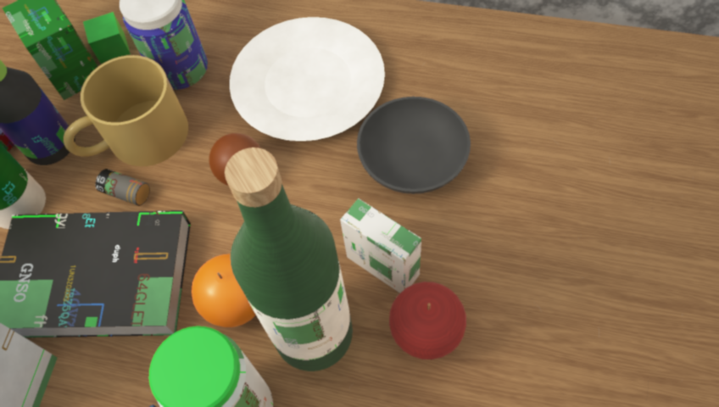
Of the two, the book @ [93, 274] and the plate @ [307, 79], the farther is the plate.
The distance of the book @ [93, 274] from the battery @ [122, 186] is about 4.0 inches.
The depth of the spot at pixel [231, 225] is 28.0 inches.
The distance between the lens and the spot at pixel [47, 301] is 25.5 inches.
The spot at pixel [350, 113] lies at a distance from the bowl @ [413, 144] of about 3.1 inches.
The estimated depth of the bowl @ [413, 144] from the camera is 29.1 inches.
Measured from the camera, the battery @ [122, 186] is 28.0 inches away.
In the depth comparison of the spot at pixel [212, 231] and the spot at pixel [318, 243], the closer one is the spot at pixel [318, 243].
